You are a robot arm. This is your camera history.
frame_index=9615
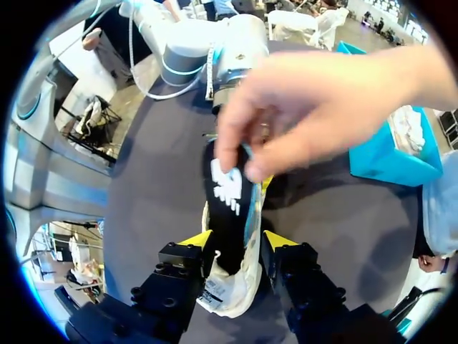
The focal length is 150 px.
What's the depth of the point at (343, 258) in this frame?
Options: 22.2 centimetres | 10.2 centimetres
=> 22.2 centimetres
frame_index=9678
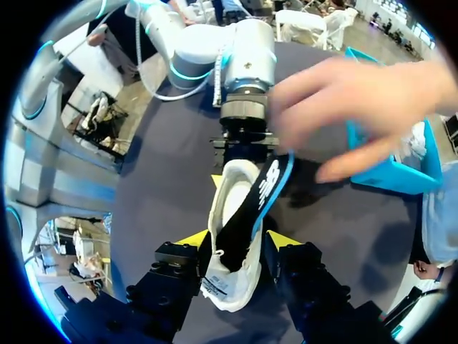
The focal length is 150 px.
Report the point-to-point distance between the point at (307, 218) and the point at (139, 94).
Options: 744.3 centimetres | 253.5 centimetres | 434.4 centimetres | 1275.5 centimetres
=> 253.5 centimetres
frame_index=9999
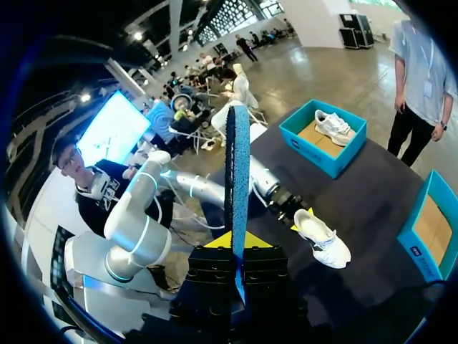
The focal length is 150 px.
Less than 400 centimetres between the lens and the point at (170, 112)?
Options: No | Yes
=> Yes
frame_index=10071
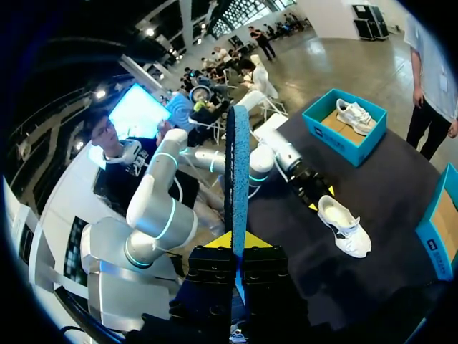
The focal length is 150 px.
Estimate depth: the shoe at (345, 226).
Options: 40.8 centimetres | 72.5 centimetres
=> 40.8 centimetres
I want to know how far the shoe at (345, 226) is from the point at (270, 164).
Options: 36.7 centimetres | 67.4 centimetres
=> 36.7 centimetres
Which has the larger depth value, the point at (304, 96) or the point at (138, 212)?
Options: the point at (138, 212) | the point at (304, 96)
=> the point at (304, 96)
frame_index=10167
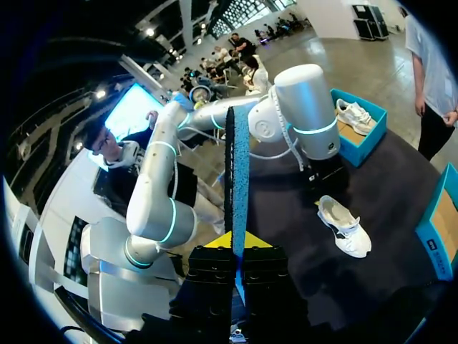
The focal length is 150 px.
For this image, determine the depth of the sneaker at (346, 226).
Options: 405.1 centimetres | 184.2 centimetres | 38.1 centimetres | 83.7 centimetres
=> 38.1 centimetres
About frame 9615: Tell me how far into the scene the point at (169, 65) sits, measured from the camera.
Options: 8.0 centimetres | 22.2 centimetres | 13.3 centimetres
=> 22.2 centimetres
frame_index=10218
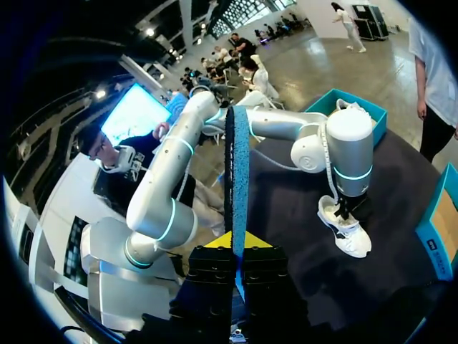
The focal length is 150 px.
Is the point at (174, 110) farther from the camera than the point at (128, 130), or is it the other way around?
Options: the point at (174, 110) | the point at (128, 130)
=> the point at (174, 110)
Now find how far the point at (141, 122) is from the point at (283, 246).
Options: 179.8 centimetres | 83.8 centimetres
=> 179.8 centimetres
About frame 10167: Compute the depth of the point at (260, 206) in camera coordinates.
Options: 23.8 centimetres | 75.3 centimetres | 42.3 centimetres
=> 75.3 centimetres
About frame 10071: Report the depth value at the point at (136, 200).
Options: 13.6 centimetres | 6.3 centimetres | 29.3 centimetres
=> 29.3 centimetres
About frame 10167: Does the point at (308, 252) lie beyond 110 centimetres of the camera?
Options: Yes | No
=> No
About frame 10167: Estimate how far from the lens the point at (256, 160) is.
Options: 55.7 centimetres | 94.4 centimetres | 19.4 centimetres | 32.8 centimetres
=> 94.4 centimetres
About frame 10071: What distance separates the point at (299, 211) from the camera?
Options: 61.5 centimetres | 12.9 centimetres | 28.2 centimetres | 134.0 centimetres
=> 61.5 centimetres
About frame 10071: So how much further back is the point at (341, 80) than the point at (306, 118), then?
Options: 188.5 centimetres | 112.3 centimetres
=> 112.3 centimetres
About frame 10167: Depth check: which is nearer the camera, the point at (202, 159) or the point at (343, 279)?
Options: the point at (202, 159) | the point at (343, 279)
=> the point at (343, 279)
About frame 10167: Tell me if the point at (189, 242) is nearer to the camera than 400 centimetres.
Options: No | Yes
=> Yes
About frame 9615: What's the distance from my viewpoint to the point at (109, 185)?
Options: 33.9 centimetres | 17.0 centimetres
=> 33.9 centimetres
